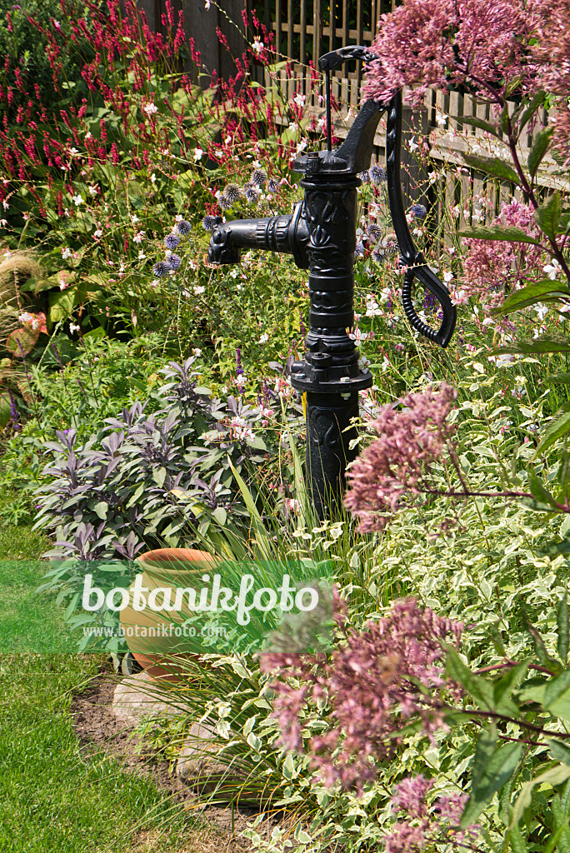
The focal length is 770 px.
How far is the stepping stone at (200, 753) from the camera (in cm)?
201.2
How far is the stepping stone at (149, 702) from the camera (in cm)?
235.2
